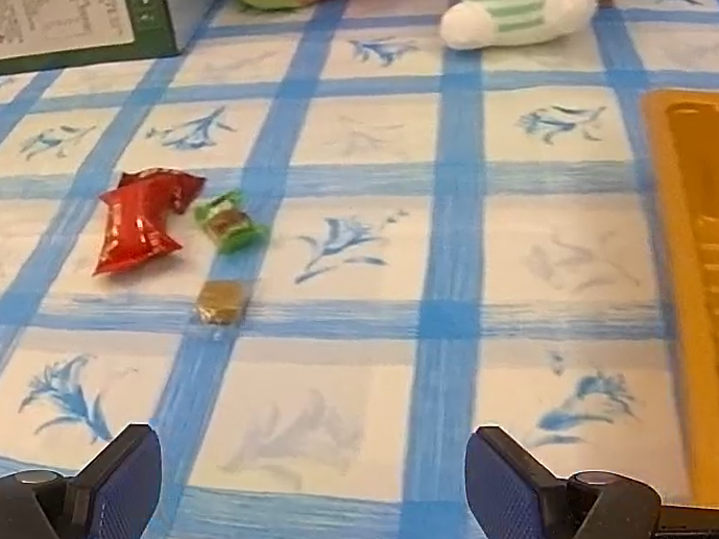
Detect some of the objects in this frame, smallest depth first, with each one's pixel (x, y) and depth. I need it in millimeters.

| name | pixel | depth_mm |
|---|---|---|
| clear plastic snack packet | [218, 301] | 390 |
| red snack packet | [136, 235] | 423 |
| green candy wrapper | [222, 218] | 439 |
| red snack packet | [181, 188] | 471 |

